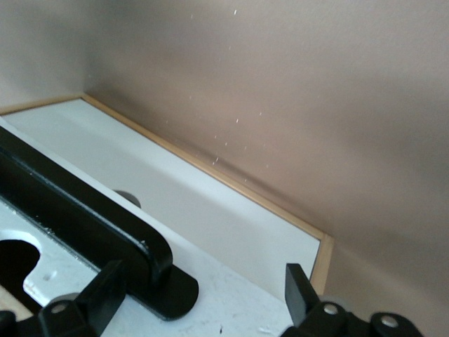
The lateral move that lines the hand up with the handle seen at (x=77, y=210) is 2.7 inches left.
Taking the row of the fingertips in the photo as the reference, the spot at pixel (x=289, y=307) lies below it.
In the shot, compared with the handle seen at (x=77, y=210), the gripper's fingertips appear lower.
